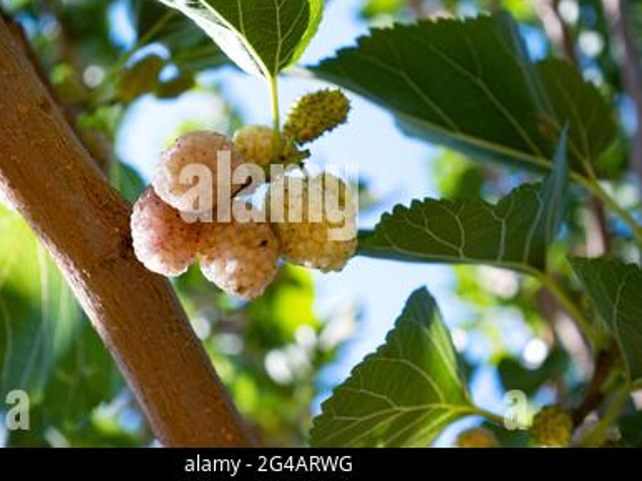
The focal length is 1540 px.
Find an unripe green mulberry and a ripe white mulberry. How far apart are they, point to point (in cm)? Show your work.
Unripe green mulberry: at (317, 115), depth ≈ 27.3 cm
Ripe white mulberry: at (314, 221), depth ≈ 25.3 cm
Gap in the image plane ≈ 1.9 cm
Depth gap = 27.3 - 25.3 = 2.0 cm
Total distance = sqrt(gap in the image plane^2 + depth gap^2) = sqrt(1.9^2 + 2.0^2) = 2.8 cm
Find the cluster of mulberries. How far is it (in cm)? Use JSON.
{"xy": [256, 238], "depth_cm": 24.9}
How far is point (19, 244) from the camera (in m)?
0.378
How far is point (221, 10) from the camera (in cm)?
27.3
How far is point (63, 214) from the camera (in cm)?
25.0
